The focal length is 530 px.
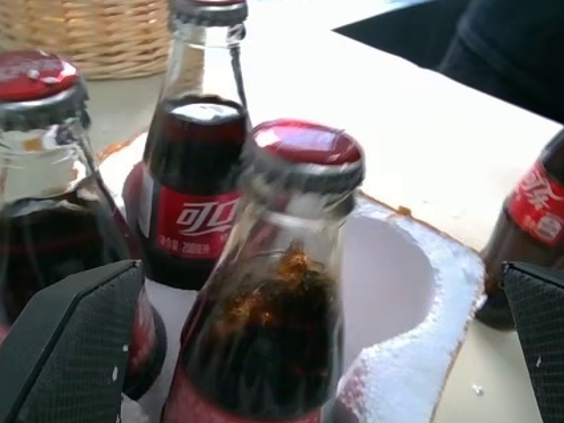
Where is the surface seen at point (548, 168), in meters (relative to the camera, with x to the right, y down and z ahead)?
(0.139, -0.022, 0.276)

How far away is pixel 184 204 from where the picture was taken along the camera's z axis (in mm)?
208

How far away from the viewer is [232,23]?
17.9 centimetres

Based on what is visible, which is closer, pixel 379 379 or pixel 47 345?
pixel 47 345

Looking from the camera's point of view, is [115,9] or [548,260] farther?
[115,9]

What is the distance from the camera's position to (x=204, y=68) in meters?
0.19

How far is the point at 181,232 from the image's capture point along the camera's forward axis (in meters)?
0.21

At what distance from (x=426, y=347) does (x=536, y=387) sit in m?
0.10

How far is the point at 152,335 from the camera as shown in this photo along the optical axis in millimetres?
178

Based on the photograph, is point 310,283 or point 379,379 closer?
point 310,283

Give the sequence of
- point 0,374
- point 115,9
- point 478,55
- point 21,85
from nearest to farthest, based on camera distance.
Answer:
point 0,374
point 21,85
point 115,9
point 478,55

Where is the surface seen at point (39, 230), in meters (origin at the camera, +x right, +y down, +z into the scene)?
(-0.065, 0.005, 0.138)

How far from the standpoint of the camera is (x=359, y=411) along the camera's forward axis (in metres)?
0.16

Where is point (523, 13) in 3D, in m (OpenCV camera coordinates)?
(0.315, -0.258, 0.699)

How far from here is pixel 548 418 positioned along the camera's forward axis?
0.09m

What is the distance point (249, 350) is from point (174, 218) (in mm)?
95

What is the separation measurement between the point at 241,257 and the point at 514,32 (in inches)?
27.74

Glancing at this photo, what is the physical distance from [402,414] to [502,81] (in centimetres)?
67.2

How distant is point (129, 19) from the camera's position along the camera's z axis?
446mm

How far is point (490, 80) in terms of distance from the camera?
743 mm

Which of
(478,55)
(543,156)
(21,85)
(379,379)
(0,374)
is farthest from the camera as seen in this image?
(478,55)

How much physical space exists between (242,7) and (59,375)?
0.477ft

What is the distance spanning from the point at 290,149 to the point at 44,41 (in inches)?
16.15
